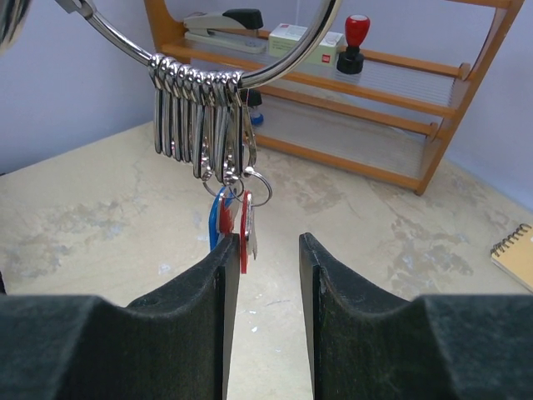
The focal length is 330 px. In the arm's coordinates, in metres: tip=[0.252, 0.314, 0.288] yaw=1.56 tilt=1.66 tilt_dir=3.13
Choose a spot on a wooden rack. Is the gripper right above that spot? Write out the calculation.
Wooden rack: at (445, 107)
Where the gripper would land: (268, 396)
Offset right in the image: about 0.239 m
Offset up in the image: about 0.308 m
Image right, in the arm's axes = (cos(yaw), sin(yaw)) = (cos(1.56), sin(1.56)) = (0.011, 1.000)
Image up, in the arm's axes = (-sin(yaw), cos(yaw)) = (-1.000, 0.011)
Move = offset right * image right + offset up * image up = 0.239 * (0.011, 1.000) + 0.308 * (-1.000, 0.011) = (-0.305, 0.242) m
Goal = tip + move = (0.252, 0.314) + (-0.305, 0.242) = (-0.053, 0.556) m
Length of the move = sqrt((-0.305)^2 + 0.242^2) = 0.389 m
Lined up (within 0.02 m)? 0.389 >= 0.02, so no
